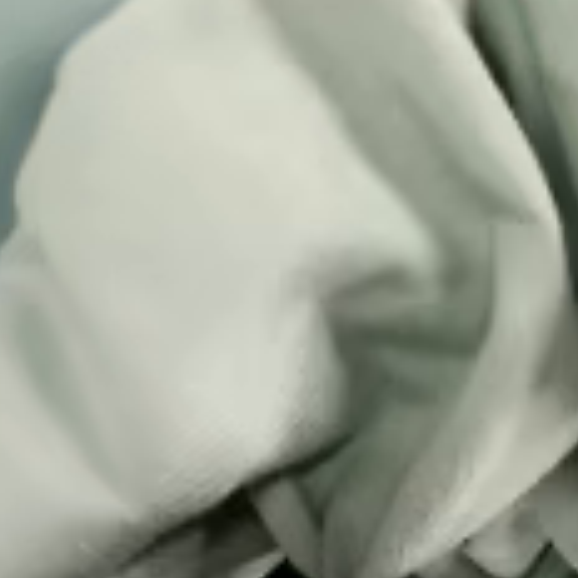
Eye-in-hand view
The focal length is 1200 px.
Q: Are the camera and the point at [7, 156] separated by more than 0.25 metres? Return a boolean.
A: False
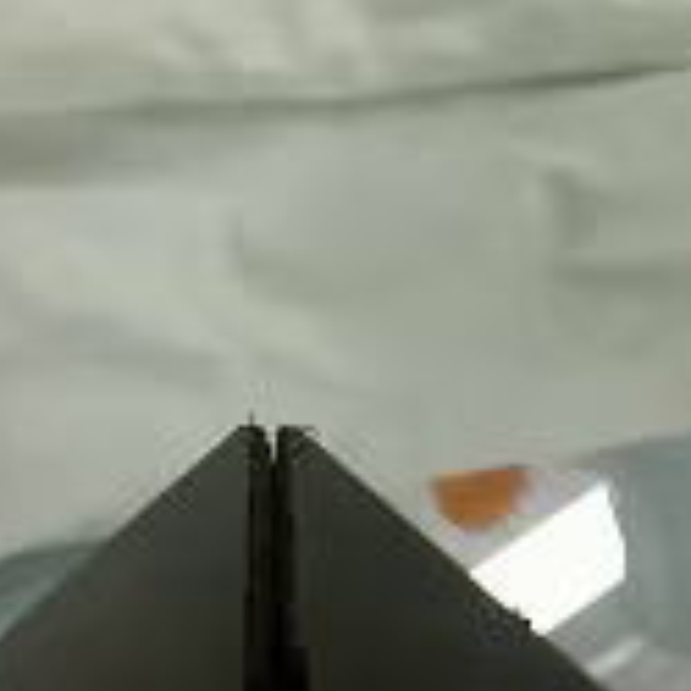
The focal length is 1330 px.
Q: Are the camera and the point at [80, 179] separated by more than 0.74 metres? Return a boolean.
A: False
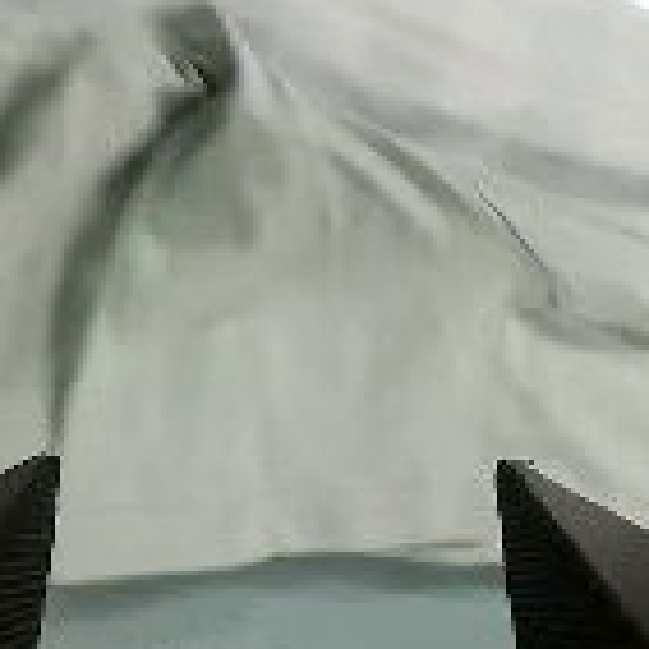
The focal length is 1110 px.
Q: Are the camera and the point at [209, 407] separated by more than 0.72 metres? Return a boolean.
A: False
